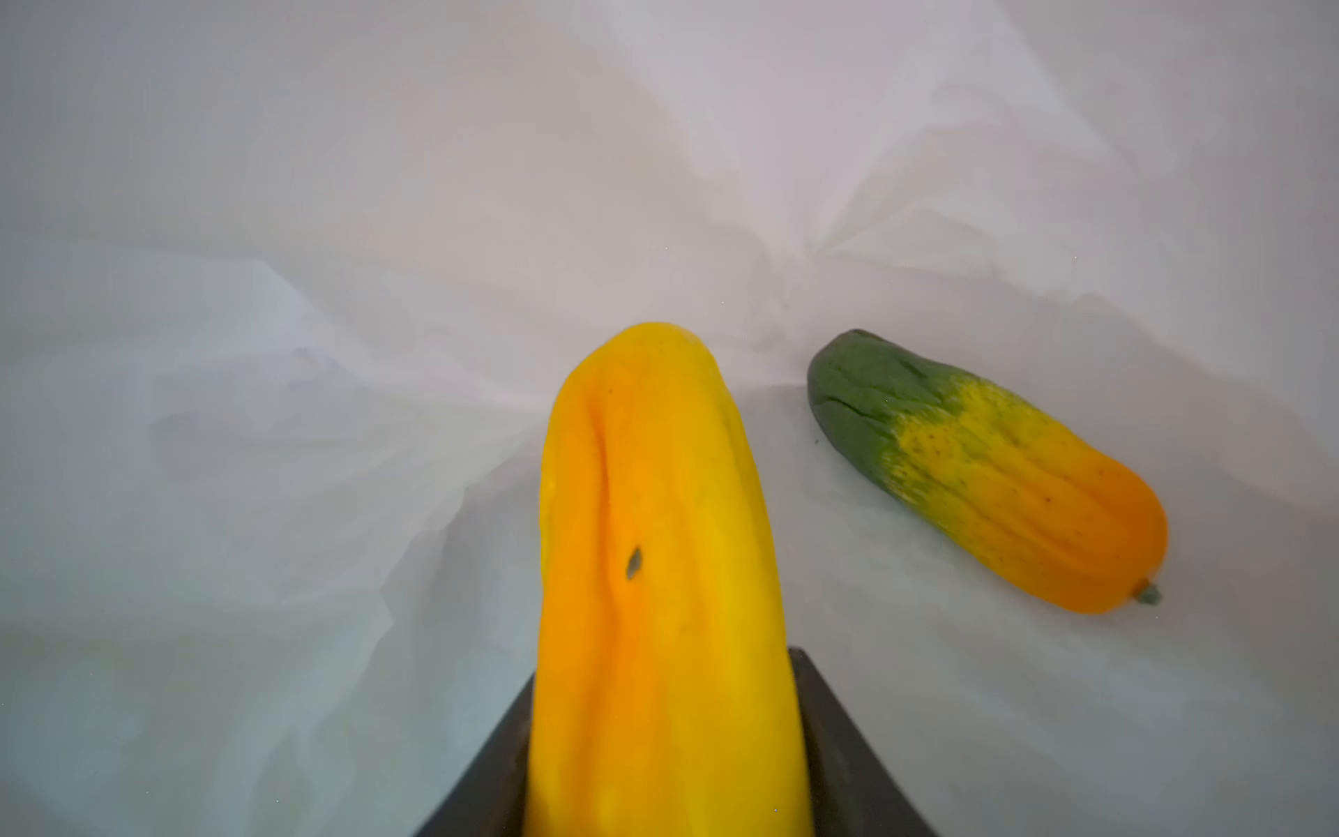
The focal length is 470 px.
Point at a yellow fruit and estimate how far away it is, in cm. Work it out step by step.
Position in the image: (653, 579)
Edge pixels: (542, 580), (778, 580)
Apparent span = 778 − 542 = 236 px
True span ≈ 3.9 cm
Distance from the camera = focal length × true span ÷ apparent span = 470 × 3.9 ÷ 236 = 7.8 cm
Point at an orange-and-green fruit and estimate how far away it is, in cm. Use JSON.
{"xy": [999, 478], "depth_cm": 15.3}
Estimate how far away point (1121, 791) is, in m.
0.119
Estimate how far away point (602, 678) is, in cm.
6.9
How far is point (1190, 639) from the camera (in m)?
0.134
